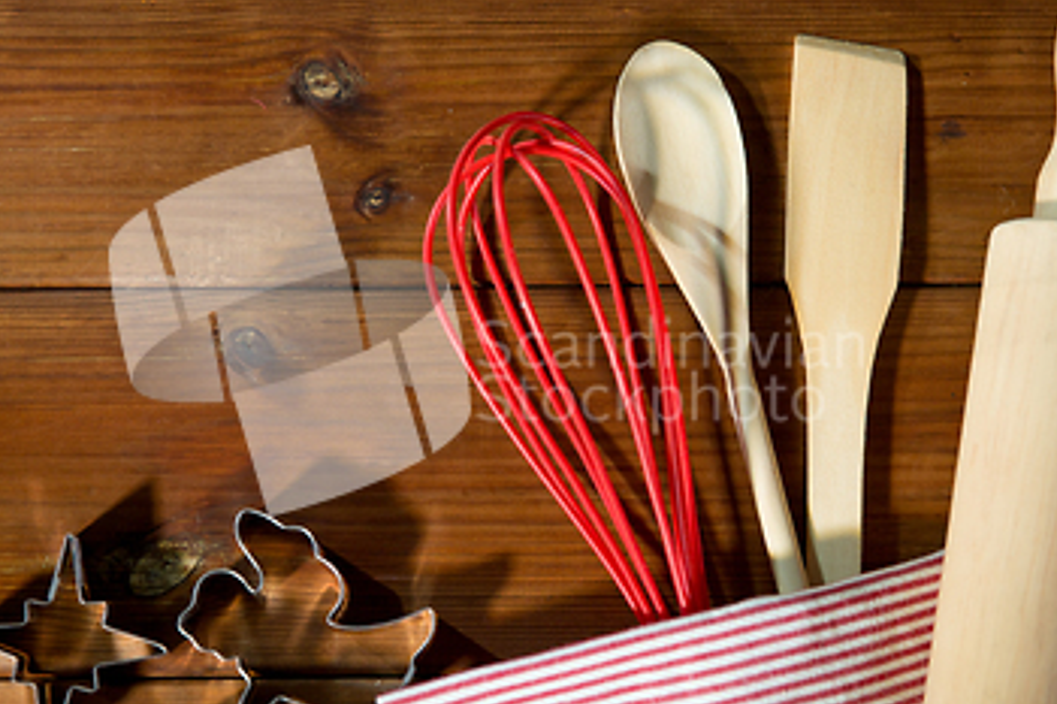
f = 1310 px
The wooden spoon at <705, 240> and the wooden spatula at <841, 267> are 5 centimeters apart.
The width of the wooden spatula is 4 centimeters.
The estimated width of the red wire whisk is 7 centimeters.
